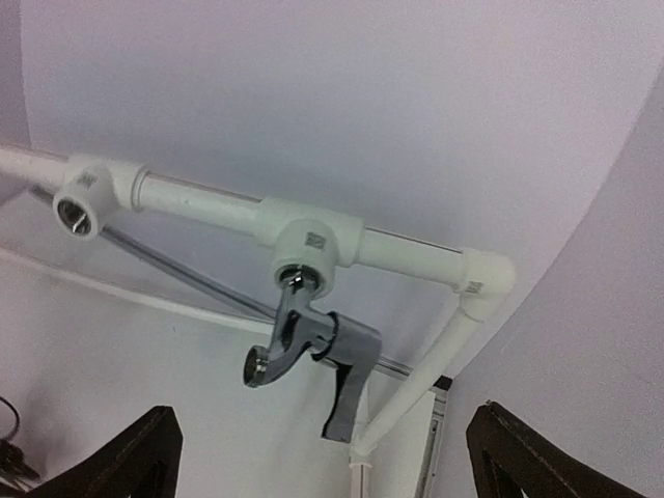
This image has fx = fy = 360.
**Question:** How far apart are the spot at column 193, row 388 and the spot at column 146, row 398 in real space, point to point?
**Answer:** 3.0 inches.

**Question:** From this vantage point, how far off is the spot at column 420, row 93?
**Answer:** 15.1 inches.

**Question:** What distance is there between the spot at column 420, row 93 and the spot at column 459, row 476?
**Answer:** 20.1 inches.

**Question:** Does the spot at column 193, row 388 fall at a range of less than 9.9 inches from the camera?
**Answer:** Nope.

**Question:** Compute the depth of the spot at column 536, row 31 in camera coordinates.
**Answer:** 11.5 inches.

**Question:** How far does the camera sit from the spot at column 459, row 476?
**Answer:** 16.2 inches.

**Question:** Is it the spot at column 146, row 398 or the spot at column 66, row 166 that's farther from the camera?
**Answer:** The spot at column 146, row 398.

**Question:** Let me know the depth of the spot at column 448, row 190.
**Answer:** 17.3 inches.

